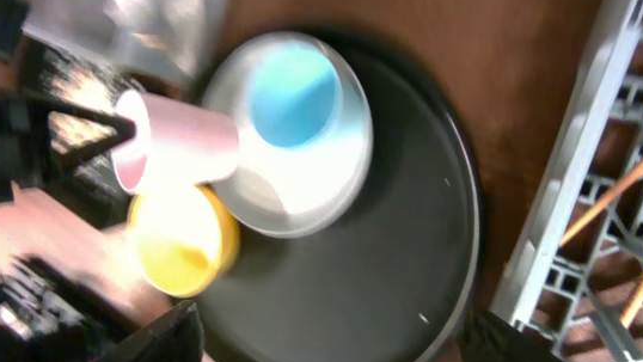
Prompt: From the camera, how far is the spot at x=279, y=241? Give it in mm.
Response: 396

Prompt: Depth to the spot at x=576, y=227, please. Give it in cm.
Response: 24.9

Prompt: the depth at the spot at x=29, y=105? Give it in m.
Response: 0.255

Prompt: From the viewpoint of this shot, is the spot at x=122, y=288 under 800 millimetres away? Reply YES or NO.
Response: YES.

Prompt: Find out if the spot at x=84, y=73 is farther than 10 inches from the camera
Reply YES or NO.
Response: YES.

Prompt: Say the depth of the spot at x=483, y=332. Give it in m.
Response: 0.081

